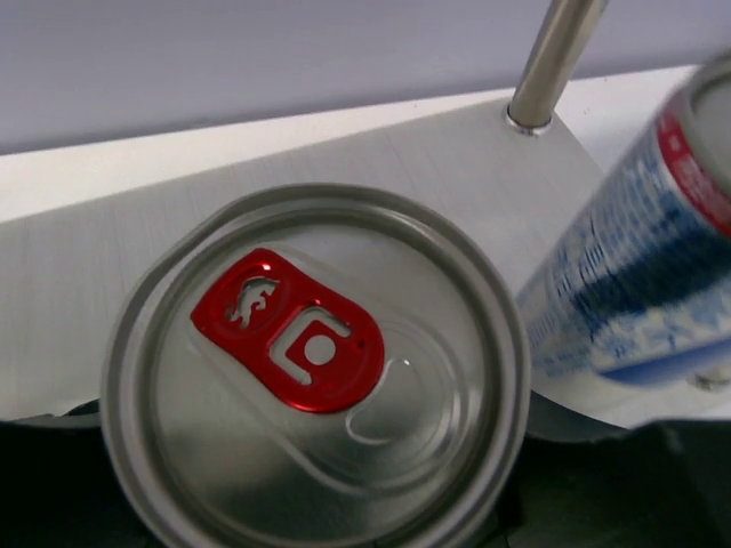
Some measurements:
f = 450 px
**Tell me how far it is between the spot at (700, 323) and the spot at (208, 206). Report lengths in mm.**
208 mm.

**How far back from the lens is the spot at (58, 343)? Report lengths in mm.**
192 mm.

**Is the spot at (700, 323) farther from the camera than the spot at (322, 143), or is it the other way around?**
The spot at (322, 143).

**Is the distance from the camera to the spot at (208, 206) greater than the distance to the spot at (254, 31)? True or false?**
False.

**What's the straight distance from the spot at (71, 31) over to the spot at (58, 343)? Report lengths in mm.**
195 mm.

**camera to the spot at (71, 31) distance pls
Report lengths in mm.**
265 mm.

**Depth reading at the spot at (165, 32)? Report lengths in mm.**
278 mm.

